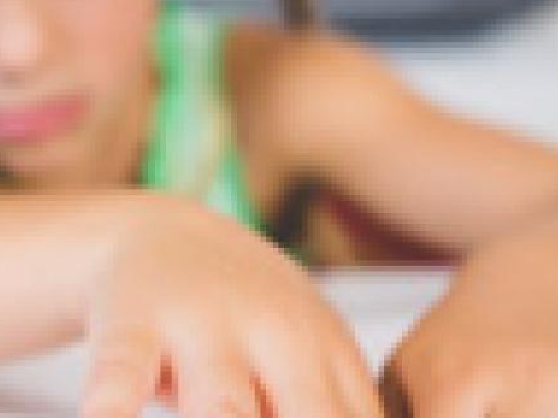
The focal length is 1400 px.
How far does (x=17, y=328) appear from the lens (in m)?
0.38

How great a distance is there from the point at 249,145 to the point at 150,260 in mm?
377

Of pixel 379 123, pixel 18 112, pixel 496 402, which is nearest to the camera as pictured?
pixel 496 402

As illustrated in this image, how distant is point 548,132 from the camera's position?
130 cm

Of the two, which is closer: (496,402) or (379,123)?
(496,402)

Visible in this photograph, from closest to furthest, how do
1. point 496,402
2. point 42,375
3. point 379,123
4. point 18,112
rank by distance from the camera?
point 496,402 → point 42,375 → point 18,112 → point 379,123

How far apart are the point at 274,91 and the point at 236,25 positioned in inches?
3.3

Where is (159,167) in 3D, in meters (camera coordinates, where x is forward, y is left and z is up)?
(0.71, 0.06, 0.02)

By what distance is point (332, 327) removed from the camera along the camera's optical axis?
0.32m

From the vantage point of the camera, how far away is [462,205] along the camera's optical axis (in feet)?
2.07

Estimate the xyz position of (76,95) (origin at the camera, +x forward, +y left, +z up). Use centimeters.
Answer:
(56, 8, 5)

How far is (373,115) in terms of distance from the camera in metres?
0.67

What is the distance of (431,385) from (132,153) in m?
0.39

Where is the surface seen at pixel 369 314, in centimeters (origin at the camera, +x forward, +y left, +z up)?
(52, -3, -4)

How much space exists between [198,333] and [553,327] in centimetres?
11

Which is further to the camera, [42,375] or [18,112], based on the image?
[18,112]

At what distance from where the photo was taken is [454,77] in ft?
4.17

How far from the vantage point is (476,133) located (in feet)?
2.13

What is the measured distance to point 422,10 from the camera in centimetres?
124

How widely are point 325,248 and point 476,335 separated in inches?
15.8

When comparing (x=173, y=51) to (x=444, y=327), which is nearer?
(x=444, y=327)

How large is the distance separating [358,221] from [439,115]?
0.28 feet

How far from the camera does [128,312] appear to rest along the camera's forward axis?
0.31 metres
